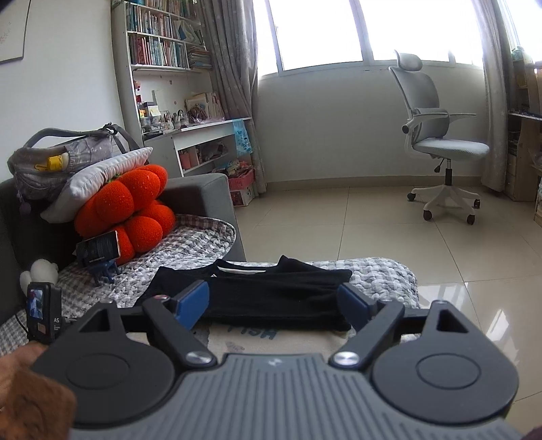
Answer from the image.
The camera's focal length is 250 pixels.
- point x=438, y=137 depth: 1.45 m
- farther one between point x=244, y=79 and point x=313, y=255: point x=244, y=79
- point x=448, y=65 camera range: 1.37 m
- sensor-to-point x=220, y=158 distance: 2.05 m
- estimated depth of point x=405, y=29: 1.42 m
